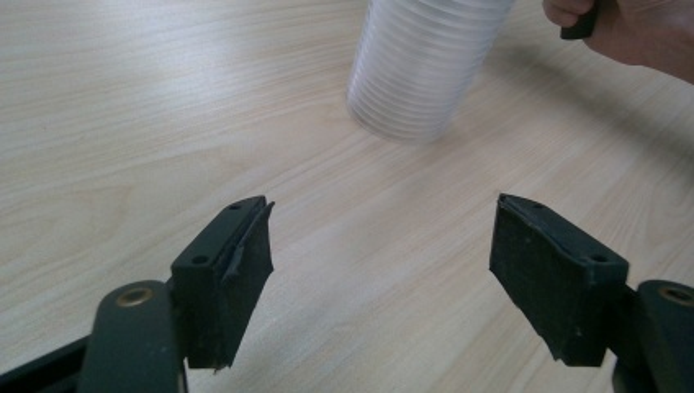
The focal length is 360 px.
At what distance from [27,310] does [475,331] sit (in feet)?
0.579

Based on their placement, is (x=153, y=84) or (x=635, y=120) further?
(x=635, y=120)

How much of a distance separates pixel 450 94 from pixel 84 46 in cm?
22.0

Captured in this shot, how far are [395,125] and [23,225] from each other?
182 millimetres

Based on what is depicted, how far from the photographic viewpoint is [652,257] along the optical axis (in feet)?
0.688

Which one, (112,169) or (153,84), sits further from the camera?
(153,84)

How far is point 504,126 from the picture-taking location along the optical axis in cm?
25.7

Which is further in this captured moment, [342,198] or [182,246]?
[342,198]

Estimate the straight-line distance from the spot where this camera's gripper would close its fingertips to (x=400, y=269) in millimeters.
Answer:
63

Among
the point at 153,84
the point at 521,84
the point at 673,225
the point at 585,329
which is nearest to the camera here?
the point at 585,329

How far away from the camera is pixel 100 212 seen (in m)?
0.154

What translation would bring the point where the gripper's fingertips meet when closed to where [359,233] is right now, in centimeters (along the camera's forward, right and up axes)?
(6.2, -0.4, -1.1)

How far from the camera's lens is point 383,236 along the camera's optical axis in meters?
0.178

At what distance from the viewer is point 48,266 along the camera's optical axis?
0.137 meters

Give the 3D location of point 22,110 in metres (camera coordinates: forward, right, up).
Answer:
(0.176, -0.162, 0.043)

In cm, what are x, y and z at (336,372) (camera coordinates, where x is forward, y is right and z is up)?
(13.6, -0.4, -6.8)

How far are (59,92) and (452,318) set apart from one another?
23.1 cm

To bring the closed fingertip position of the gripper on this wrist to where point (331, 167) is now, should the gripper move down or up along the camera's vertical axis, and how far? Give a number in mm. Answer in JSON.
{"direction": "up", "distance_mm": 23}

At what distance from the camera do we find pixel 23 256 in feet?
0.449

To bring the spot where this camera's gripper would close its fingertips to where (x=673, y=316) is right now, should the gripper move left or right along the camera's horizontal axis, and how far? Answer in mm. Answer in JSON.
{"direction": "right", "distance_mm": 43}

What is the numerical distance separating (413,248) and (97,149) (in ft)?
0.532

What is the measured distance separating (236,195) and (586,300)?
0.147m

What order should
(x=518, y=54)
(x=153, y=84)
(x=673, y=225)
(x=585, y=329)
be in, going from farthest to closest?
(x=518, y=54) → (x=673, y=225) → (x=153, y=84) → (x=585, y=329)

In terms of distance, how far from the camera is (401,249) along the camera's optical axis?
0.575 feet

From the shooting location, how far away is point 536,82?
307 millimetres

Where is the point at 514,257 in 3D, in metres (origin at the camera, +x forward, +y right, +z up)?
(0.091, 0.043, -0.016)

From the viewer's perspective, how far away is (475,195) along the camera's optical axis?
0.683ft
